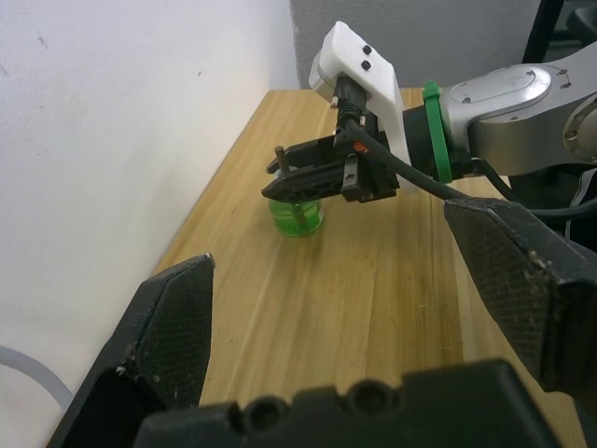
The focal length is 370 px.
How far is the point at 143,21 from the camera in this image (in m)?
0.33

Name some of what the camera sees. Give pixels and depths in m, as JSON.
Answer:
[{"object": "bottle", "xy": [296, 216], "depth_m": 0.303}]

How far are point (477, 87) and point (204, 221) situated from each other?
24.5cm

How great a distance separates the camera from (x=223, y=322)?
263mm

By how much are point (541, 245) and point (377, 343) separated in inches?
7.57

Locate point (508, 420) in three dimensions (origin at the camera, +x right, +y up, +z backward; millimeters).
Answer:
(28, -27, -49)

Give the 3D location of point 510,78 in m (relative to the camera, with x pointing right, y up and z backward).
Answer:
(0.138, 0.094, -0.236)

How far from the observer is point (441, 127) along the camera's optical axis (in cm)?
24.0

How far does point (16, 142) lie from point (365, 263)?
258 millimetres

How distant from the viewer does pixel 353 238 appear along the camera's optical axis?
313 mm

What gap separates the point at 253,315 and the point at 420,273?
13.1 centimetres

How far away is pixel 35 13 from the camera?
23.3 cm

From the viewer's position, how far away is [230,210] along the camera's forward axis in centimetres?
35.0

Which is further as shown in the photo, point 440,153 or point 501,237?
point 440,153

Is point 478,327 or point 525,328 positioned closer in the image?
point 525,328

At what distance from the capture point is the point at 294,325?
0.26 m

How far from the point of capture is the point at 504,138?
0.23 metres
